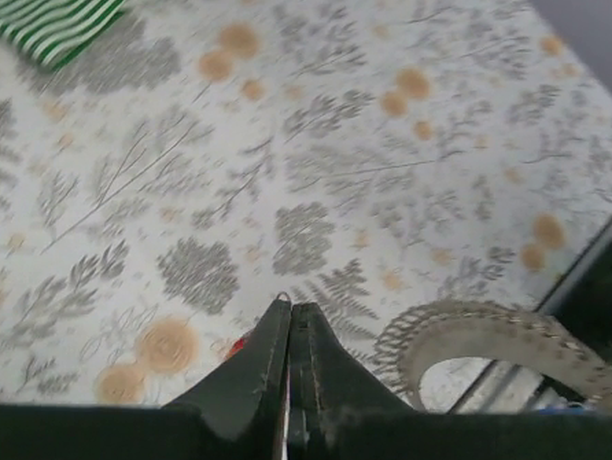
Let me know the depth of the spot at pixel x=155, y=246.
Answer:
400 mm
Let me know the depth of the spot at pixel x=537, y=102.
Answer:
609 mm
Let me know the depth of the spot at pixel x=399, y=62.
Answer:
558 mm
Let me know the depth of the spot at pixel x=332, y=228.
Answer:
457 mm
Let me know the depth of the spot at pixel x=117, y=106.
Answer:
433 mm
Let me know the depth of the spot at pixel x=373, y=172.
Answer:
494 mm
